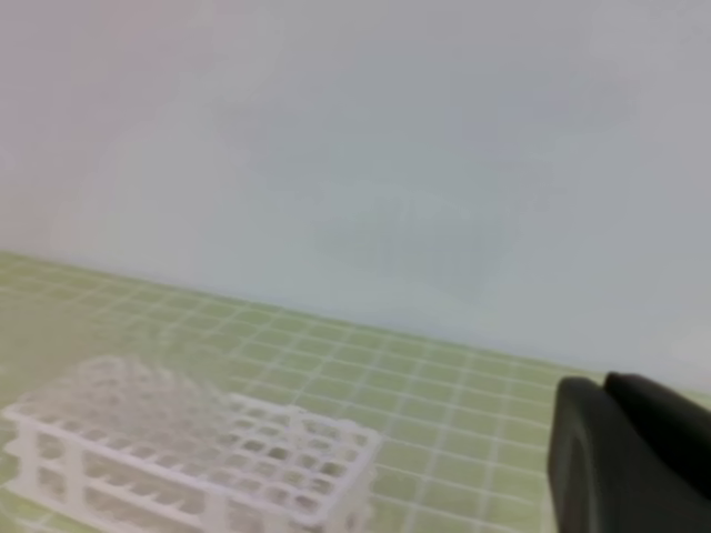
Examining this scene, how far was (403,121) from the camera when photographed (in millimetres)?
727

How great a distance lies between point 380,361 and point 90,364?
30.0 cm

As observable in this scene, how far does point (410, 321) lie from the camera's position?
2.644 feet

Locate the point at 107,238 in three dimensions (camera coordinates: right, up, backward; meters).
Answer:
(-0.316, 0.063, -0.909)

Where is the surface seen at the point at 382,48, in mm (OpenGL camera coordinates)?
(41, 247, -708)

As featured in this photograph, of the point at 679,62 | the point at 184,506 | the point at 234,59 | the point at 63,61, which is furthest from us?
the point at 63,61

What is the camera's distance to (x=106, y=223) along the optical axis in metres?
0.902

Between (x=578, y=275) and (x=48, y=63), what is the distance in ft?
2.235

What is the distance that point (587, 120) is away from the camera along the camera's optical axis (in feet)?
2.184

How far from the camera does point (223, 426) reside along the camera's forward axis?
18.39 inches

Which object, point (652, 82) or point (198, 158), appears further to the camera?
point (198, 158)

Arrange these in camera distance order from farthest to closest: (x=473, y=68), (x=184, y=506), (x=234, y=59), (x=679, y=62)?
(x=234, y=59) > (x=473, y=68) > (x=679, y=62) > (x=184, y=506)

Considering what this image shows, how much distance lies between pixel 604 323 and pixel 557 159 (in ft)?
0.608

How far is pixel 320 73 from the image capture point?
73.8 cm

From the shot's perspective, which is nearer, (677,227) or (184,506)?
(184,506)

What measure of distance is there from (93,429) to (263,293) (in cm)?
41.7

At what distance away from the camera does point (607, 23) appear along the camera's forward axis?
630 mm

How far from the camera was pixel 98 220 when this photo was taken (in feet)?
2.968

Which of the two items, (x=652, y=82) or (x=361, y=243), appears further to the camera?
(x=361, y=243)

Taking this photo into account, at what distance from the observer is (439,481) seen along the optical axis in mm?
530

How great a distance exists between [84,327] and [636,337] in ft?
1.925

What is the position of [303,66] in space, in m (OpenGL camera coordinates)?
(-0.043, 0.240, -0.741)

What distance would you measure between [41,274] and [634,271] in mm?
695
